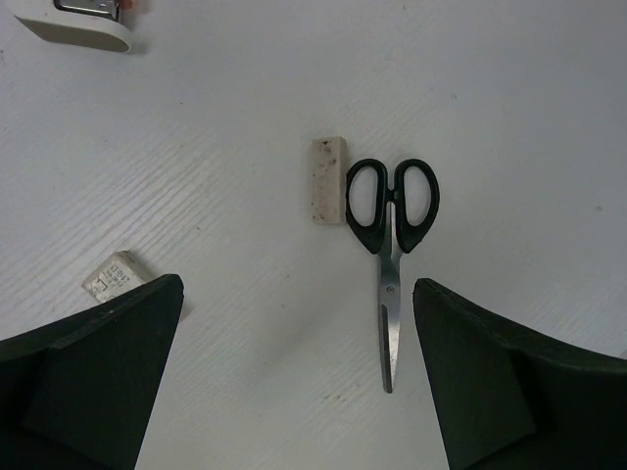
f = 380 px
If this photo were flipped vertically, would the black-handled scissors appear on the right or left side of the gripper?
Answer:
Right.
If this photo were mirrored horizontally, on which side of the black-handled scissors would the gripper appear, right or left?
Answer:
Right.
